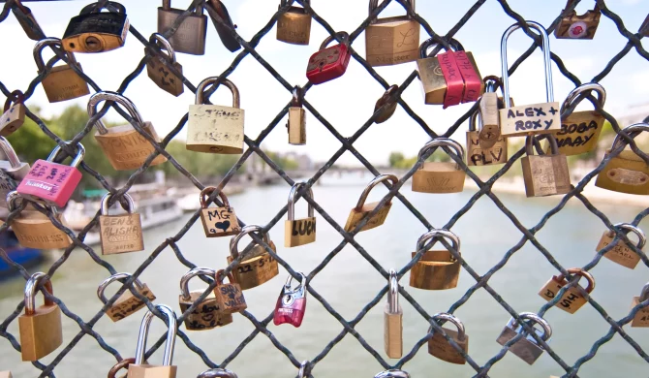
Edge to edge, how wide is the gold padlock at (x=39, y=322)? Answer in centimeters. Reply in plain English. The width of the gold padlock at (x=39, y=322) is 3.0 cm.
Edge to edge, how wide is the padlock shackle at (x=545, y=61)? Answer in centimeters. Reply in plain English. The width of the padlock shackle at (x=545, y=61) is 3.5 cm.
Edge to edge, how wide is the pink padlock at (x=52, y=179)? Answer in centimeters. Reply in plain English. The width of the pink padlock at (x=52, y=179) is 3.5 cm.
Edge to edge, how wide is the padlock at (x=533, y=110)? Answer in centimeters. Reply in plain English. The width of the padlock at (x=533, y=110) is 3.3 cm.
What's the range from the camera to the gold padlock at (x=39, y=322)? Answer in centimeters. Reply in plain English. The gold padlock at (x=39, y=322) sits 48.1 cm from the camera.
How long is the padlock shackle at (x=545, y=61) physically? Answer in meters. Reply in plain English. The longest side of the padlock shackle at (x=545, y=61) is approximately 0.061 m.
